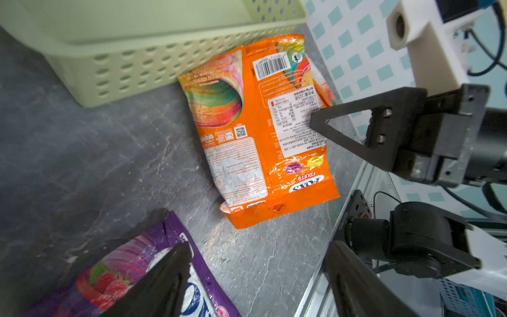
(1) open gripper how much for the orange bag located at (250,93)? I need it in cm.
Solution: 11.4 centimetres
